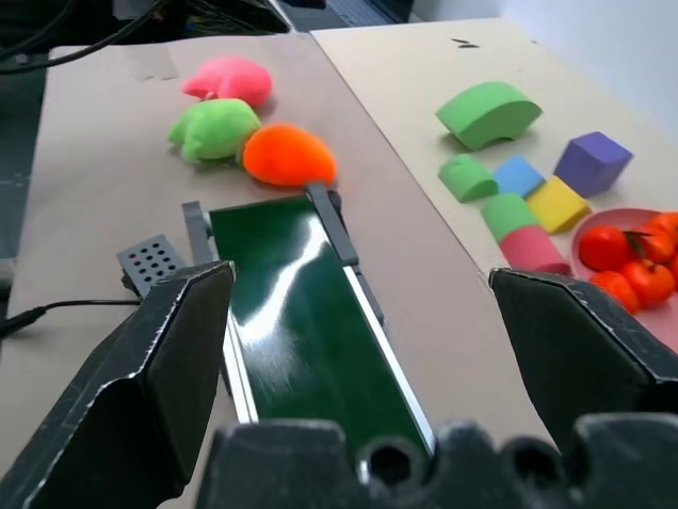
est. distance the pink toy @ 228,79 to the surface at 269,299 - 34.3 cm
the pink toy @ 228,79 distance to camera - 50.7 cm
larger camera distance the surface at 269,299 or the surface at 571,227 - the surface at 571,227
